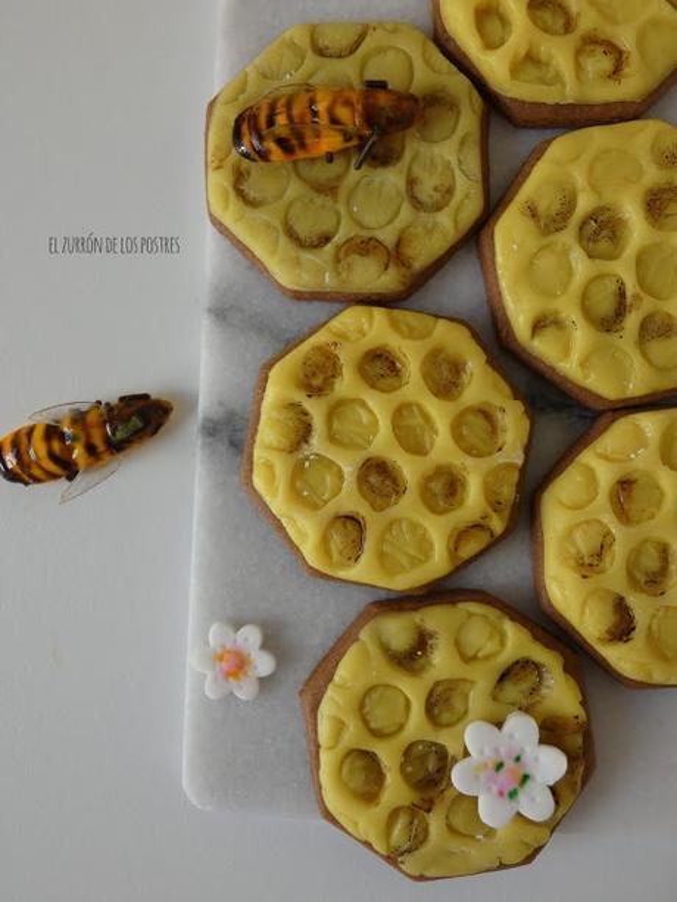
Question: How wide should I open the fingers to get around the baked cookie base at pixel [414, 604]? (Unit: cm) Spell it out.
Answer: seven centimetres

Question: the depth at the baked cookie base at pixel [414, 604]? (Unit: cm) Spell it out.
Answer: thirty-nine centimetres

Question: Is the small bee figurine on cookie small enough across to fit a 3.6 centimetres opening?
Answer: yes

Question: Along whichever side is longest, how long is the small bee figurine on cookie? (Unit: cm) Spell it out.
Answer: four centimetres

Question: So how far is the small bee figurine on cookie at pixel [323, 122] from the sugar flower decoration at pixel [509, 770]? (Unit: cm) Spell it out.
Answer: fifteen centimetres

